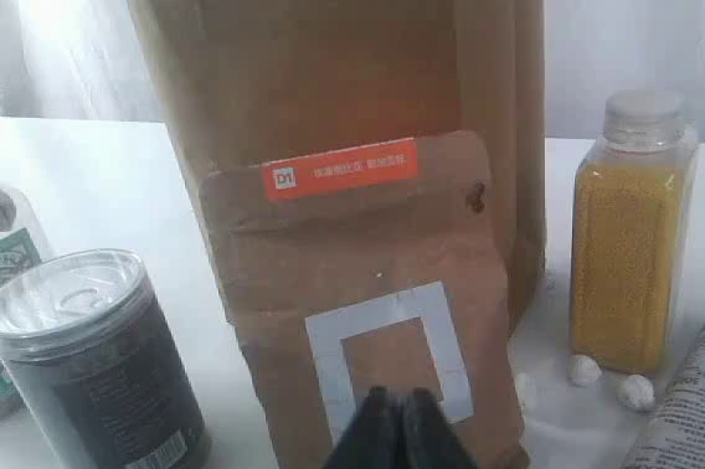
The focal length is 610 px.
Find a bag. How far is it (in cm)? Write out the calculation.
Position in the image: (363, 278)
Endpoints: (239, 342), (505, 299)
Apparent size = √((505 − 239)² + (342 − 299)²) = 269 px
Physical size ≈ 12.2 cm
Distance = focal length × physical size ÷ apparent size = 610 × 12.2 ÷ 269 = 27.7 cm
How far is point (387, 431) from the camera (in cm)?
9.7
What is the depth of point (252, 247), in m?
0.256
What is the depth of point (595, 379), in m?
0.372
